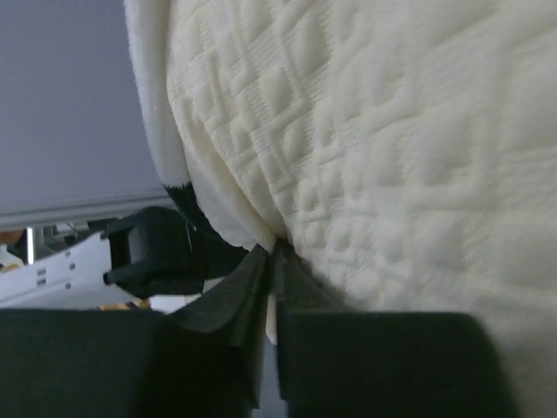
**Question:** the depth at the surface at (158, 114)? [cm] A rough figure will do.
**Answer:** It's about 13 centimeters away.

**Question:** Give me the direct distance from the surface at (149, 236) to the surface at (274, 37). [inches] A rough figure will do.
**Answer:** approx 12 inches

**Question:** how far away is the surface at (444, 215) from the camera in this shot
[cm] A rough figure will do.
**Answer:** 6 centimeters from the camera.

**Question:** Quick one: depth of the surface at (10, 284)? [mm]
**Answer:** It's 337 millimeters away.

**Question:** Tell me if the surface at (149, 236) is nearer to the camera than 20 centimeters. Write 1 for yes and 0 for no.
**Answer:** 0

